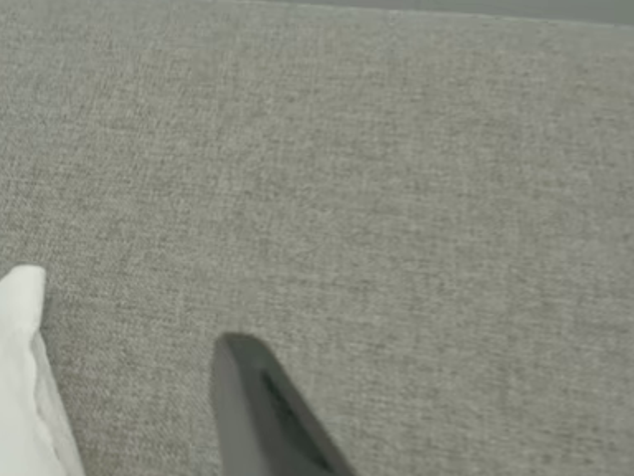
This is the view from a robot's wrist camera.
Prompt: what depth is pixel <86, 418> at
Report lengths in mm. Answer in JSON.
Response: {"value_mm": 166}

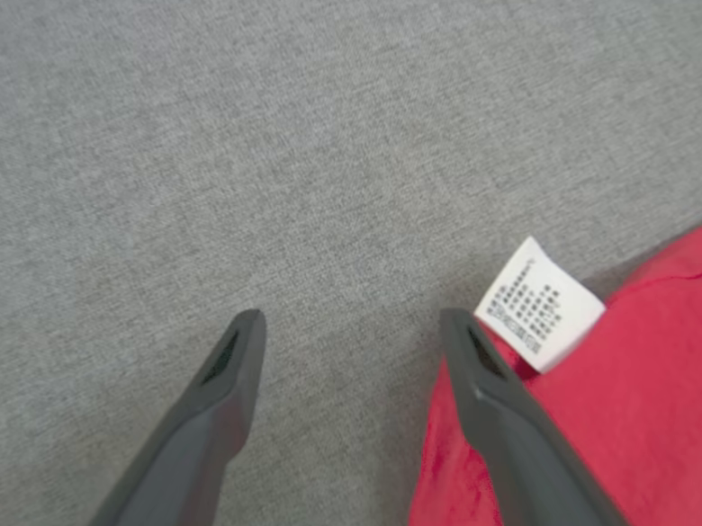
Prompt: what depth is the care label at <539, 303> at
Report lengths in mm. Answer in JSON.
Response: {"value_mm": 112}

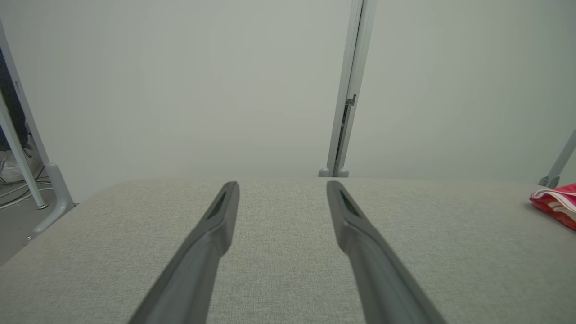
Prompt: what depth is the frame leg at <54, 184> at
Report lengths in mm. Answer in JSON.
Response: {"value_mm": 748}

